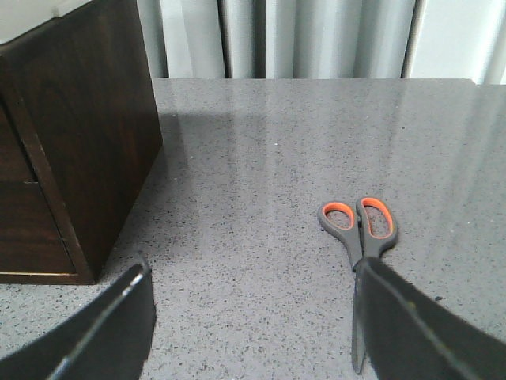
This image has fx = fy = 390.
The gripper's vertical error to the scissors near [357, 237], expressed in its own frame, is 11.0 cm down.
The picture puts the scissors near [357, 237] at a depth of 37.4 cm.
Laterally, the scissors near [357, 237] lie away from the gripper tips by 10.1 cm right.
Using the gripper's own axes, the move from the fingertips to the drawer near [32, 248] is 18.1 cm left, 9.3 cm down and 18.4 cm forward.
